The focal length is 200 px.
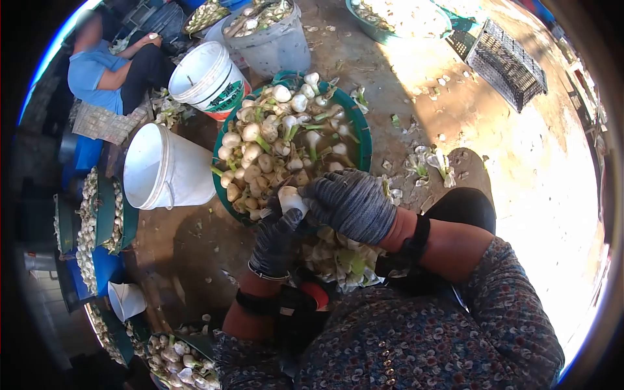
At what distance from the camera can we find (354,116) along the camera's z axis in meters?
0.584

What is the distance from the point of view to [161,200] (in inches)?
20.55

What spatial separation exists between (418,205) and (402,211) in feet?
1.606

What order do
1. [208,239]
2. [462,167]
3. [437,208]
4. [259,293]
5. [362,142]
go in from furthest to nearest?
[208,239] > [462,167] > [362,142] > [437,208] > [259,293]

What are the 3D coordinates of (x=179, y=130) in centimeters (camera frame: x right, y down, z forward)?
(-75.7, -38.8, 89.8)

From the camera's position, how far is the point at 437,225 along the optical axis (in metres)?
0.241

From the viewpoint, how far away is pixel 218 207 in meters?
0.827

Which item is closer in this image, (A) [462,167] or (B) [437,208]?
(B) [437,208]

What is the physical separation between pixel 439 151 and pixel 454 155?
0.244 feet

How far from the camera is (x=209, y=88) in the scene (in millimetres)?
590

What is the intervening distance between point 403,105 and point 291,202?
690mm

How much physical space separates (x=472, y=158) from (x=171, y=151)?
1.119 metres

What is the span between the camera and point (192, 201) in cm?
71.8

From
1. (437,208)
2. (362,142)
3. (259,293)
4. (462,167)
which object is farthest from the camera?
(462,167)

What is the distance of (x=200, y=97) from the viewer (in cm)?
60.3

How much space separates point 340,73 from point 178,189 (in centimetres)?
82.1

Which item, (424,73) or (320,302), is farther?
(424,73)

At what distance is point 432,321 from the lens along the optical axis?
19.4 cm

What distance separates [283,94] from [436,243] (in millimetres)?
588

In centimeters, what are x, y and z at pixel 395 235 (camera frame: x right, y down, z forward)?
(10.9, 4.9, 24.5)

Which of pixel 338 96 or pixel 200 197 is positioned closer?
pixel 338 96

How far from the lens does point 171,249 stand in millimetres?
871

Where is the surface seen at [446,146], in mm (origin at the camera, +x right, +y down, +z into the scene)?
(530, -210, 649)
